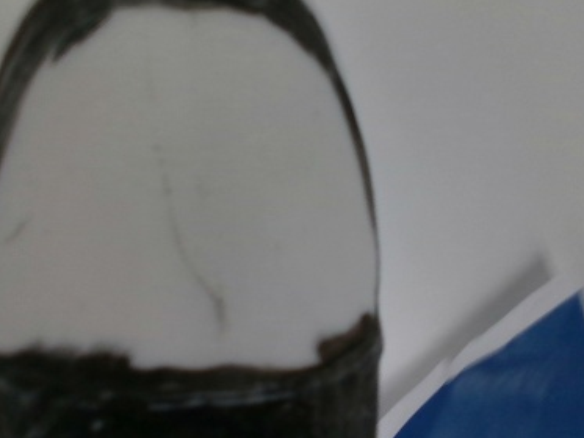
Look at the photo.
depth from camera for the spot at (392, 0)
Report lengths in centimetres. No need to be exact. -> 18 centimetres or so.
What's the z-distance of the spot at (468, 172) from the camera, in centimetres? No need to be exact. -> It's 21 centimetres away.
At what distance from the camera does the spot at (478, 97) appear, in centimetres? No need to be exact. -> 20 centimetres, roughly.
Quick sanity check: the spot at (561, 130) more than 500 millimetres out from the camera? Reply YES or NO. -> NO
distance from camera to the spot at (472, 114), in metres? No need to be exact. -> The camera is 0.20 metres from the spot at (472, 114).
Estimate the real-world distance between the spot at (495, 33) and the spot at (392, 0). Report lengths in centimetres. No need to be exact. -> Straight line: 3 centimetres.
